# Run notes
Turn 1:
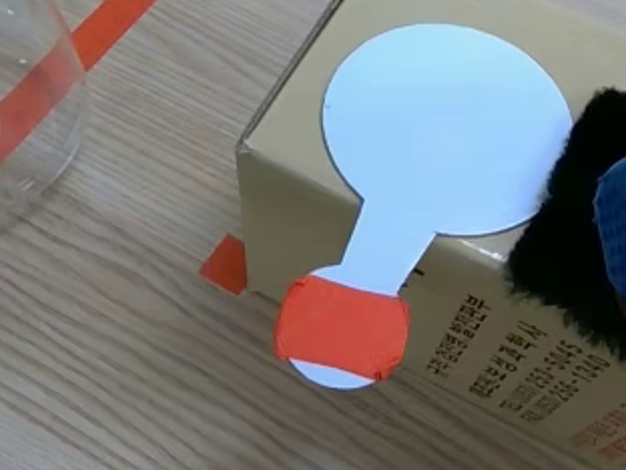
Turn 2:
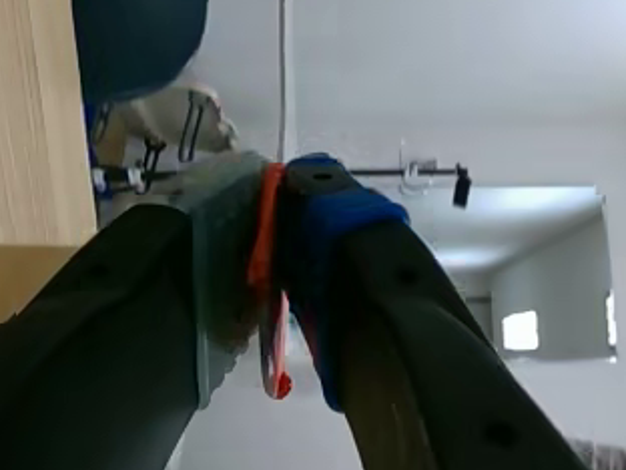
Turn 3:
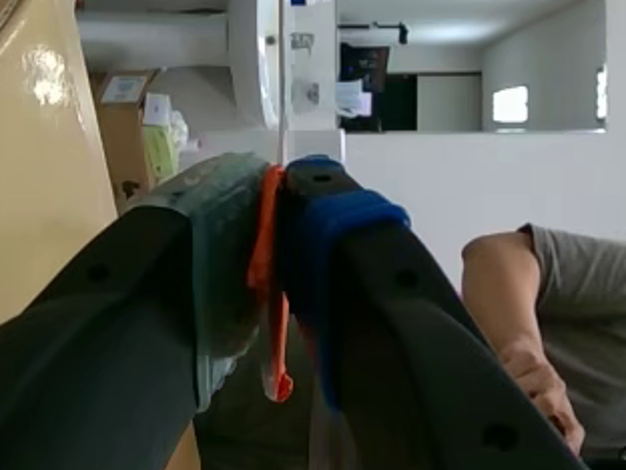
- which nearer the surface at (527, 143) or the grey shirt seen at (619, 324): grey shirt seen at (619, 324)
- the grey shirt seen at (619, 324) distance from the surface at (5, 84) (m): 0.981
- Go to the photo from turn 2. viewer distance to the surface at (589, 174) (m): 2.635
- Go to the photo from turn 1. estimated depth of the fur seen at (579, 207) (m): 0.210
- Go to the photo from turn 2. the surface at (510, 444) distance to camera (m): 0.066
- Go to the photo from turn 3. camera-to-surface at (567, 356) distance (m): 1.033
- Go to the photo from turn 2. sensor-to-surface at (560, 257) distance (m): 2.923
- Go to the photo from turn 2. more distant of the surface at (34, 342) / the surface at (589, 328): surface at (589, 328)
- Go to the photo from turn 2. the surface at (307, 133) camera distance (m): 2.747
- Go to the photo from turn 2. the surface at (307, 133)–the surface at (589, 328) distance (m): 1.187
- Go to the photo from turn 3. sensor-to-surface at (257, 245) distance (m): 0.121
